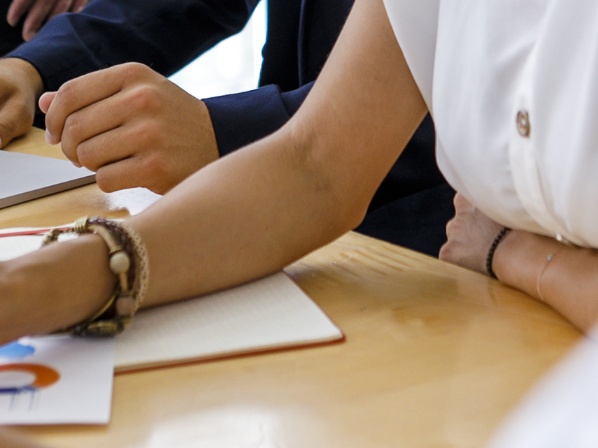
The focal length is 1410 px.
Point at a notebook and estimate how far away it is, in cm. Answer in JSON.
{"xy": [205, 319], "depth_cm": 78.3}
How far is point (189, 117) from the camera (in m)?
1.031
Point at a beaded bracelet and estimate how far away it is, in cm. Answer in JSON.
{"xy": [119, 266], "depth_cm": 77.9}
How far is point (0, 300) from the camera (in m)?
0.726
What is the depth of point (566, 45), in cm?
73.1
